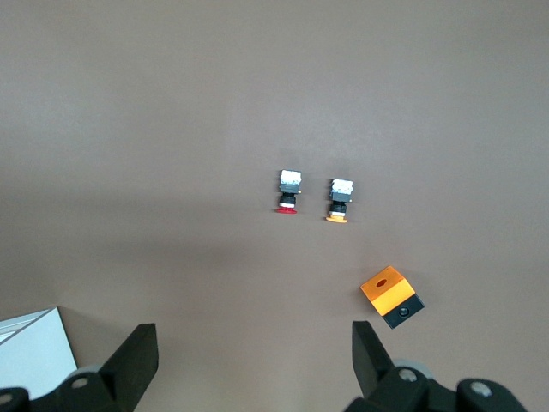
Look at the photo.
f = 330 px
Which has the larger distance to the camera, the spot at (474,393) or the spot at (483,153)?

spot at (483,153)

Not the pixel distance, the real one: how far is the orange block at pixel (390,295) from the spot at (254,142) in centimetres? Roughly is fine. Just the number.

36

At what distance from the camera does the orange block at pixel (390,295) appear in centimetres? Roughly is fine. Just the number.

56

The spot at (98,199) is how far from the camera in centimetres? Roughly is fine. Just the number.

61

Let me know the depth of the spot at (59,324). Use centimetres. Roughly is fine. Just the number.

63

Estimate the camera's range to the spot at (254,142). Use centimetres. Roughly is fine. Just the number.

60

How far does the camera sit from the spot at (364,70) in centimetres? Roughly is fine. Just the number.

58

